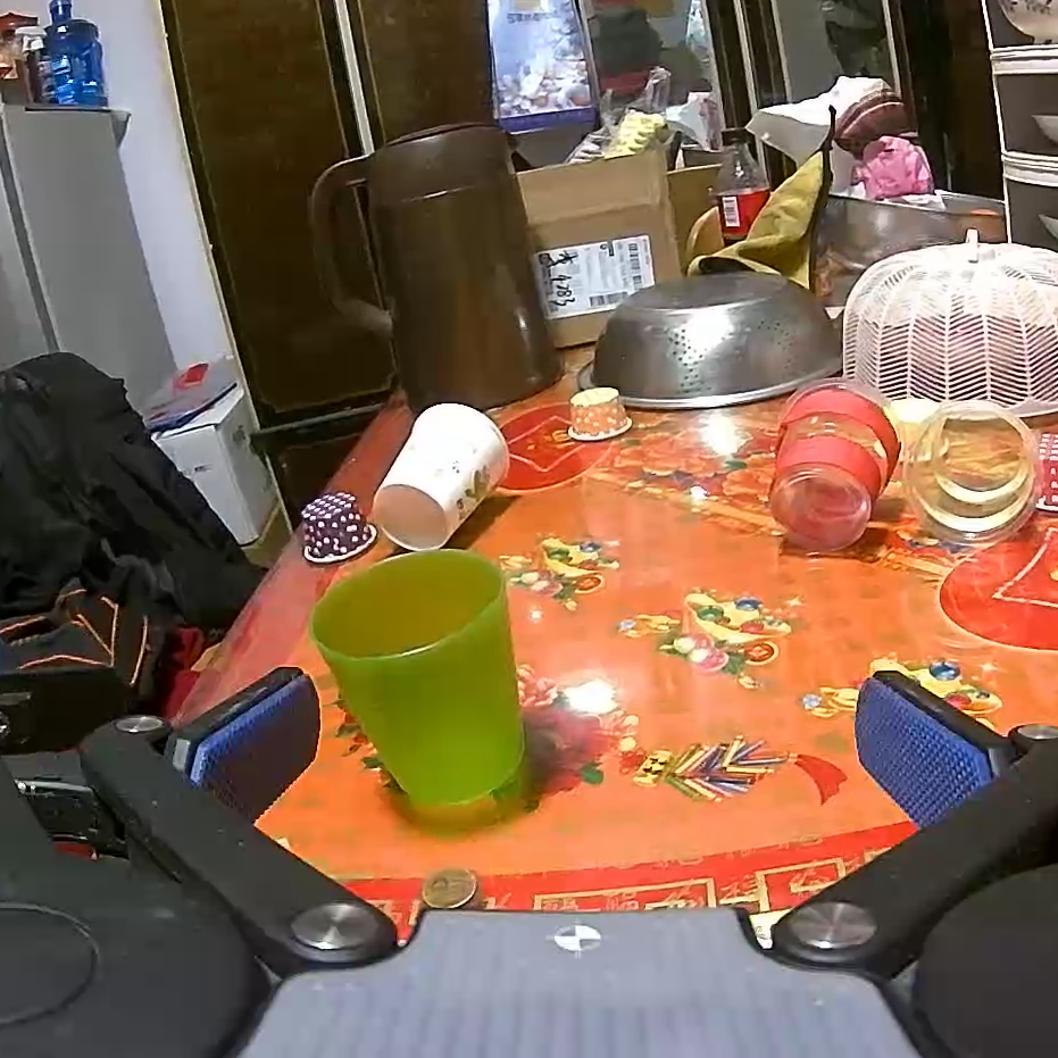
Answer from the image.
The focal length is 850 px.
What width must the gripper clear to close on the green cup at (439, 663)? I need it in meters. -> About 0.063 meters.
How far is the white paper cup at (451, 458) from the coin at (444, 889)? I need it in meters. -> About 0.291 meters.
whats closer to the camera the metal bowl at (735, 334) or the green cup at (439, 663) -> The green cup is closer.
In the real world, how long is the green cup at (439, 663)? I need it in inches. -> About 3.9 inches, I think.
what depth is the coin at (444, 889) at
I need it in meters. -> Maybe 0.266 meters.
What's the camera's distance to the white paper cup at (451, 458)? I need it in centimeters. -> Approximately 51.1 centimeters.
